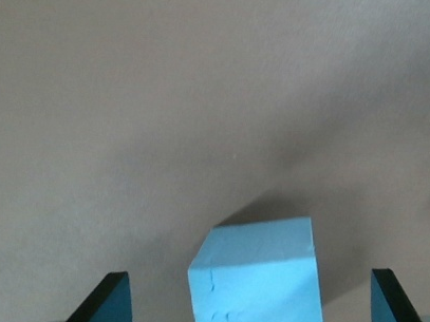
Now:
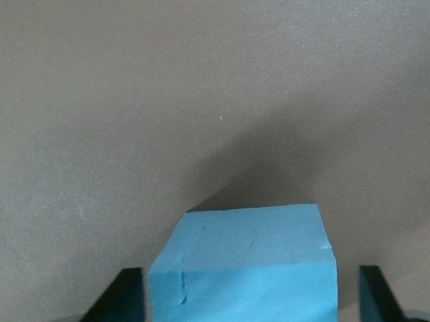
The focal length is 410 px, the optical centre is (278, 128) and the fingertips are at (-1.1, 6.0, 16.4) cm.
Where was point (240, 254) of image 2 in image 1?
[250, 256]
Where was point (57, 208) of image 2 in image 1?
[118, 229]
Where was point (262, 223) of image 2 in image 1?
[268, 233]
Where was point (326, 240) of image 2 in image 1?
[312, 243]
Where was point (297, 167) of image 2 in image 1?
[293, 190]
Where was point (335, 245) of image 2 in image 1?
[322, 247]
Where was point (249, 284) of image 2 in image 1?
[256, 277]
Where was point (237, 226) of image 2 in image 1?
[249, 236]
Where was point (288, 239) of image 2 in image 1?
[285, 244]
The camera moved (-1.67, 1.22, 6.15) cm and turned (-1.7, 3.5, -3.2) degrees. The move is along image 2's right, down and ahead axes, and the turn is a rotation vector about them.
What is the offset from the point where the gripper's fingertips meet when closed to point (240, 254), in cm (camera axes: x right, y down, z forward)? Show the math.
Match in image 1: (250, 256)
Lens distortion: small
With the camera's turn undone = (250, 256) rotated by (1.7, -3.5, 3.2) degrees = (218, 241)
Disparity in x = 218 - 240 = -22 px
Pixels from centre = 218 - 278 = -60 px
Depth = (focal length · move right - pixels from centre · move ahead) / disparity = (410 · (-1.67) - (-60) · 6.15) / (-22) = (-684.7 - (-369)) / (-22) = -315.7 / (-22) = 14.3 cm
Right of the camera = (x - centre x) · depth / focal length = (240 - 278) · 14.3 / 410 = -1.3 cm
Down from the camera = (y - centre y) · depth / focal length = (254 - 128) · 14.3 / 410 = 4.4 cm
From the fingertips = (right, down, depth) - fingertips = (-1.3, 4.4, 14.3) - (-1.1, 6.0, 16.4) = (-0.2, -1.6, -2.1) cm
Between the fingers? maybe
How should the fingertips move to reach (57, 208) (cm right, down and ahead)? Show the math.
Match in image 1: (118, 229)
Lens distortion: small
With the camera's turn undone = (118, 229) rotated by (1.7, -3.5, 3.2) degrees = (84, 209)
Disparity in x = 84 - 57 = 27 px
Pixels from centre = 84 - 278 = -194 px
Depth = (focal length · move right - pixels from centre · move ahead) / disparity = (410 · (-1.67) - (-194) · 6.15) / 27 = (-684.7 - (-1193.1)) / 27 = 508.4 / 27 = 18.8 cm
Right of the camera = (x - centre x) · depth / focal length = (57 - 278) · 18.8 / 410 = -10.1 cm
Down from the camera = (y - centre y) · depth / focal length = (208 - 128) · 18.8 / 410 = 3.7 cm
From the fingertips = (right, down, depth) - fingertips = (-10.1, 3.7, 18.8) - (-1.1, 6.0, 16.4) = (-9.0, -2.3, 2.4) cm
Between the fingers? no
